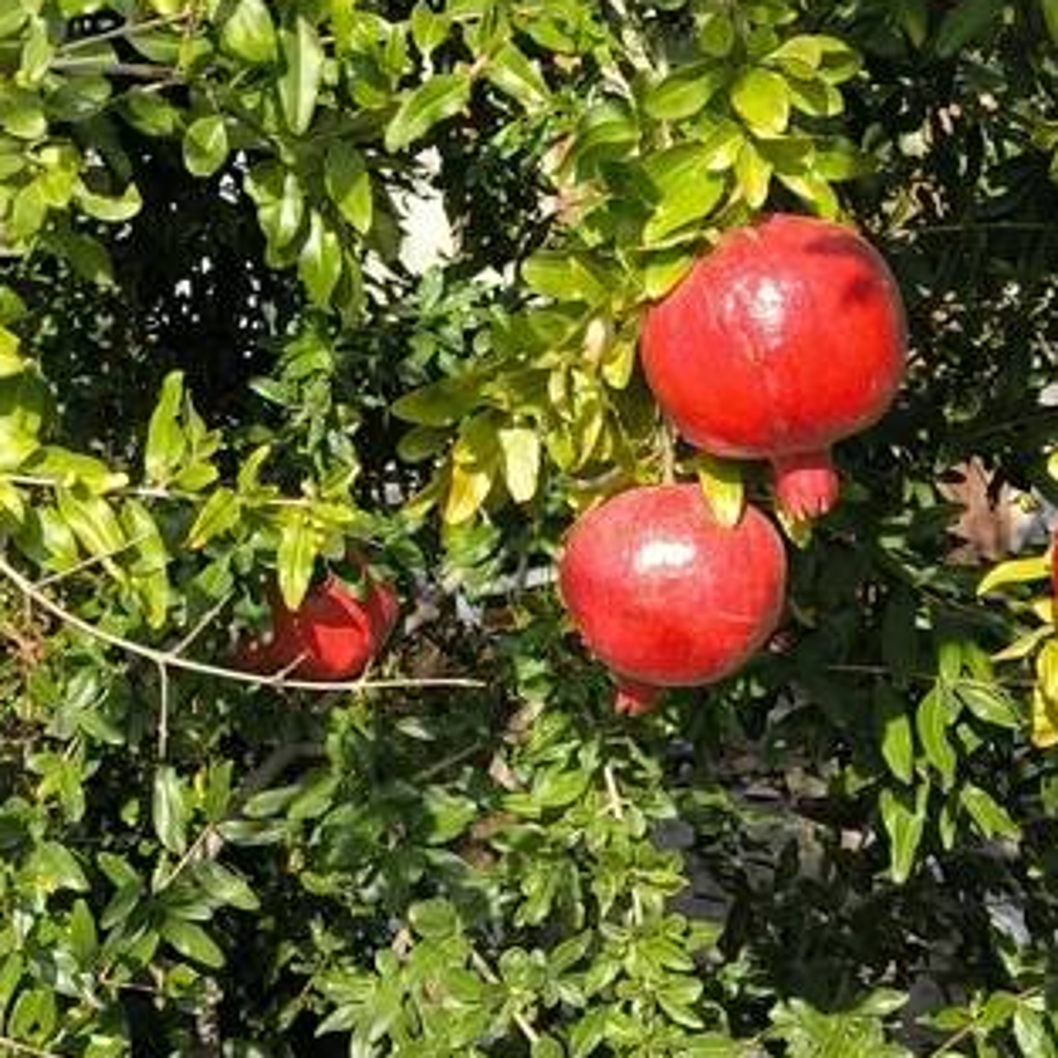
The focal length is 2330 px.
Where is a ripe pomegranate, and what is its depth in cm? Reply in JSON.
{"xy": [782, 349], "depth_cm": 80.5}
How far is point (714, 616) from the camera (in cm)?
88.8
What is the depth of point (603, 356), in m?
0.928
